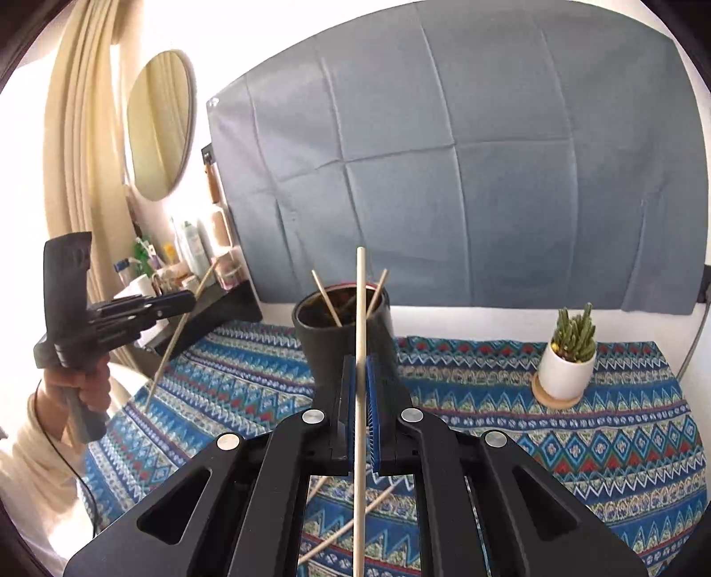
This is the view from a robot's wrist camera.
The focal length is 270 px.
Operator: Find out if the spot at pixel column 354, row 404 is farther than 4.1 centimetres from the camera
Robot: yes
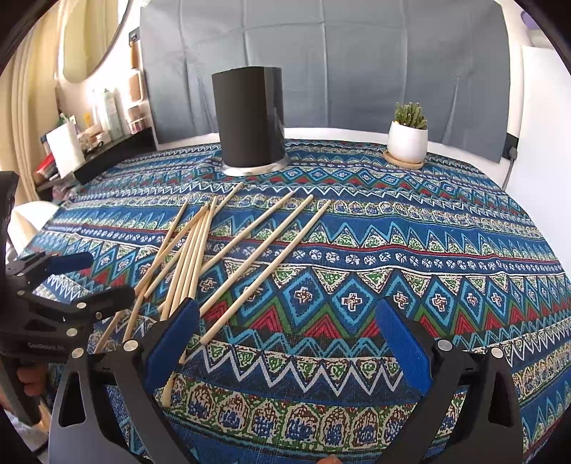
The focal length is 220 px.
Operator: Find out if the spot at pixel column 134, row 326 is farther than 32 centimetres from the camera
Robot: no
